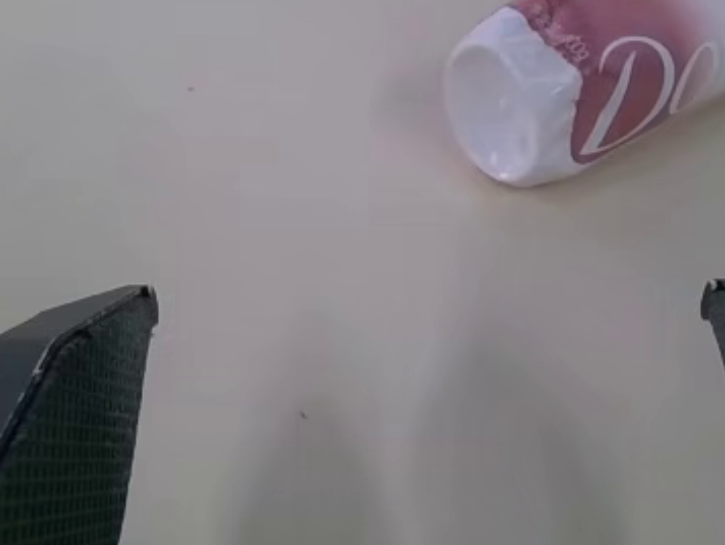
Tell me if the point at (638, 460) is farther away than the point at (443, 102). Reply YES or NO.
NO.
Find the distance between the point at (401, 411) and the camera. (Unit: cm)
13.7 cm.
Estimate the camera's range to the point at (591, 432). (Unit: cm)
13.2 cm.
At what distance from the camera does the point at (384, 358) appear (cm)?
14.5 cm.
How far does the point at (401, 411) sit from the point at (638, 460) (cm)?
3.9 cm.
Tell me the distance between the camera and the point at (437, 489). (Unit: cm)
12.6 cm.
I need the actual distance from the point at (317, 487) to the point at (437, 489), not the on-screen one. (Unit: cm)
1.9 cm.
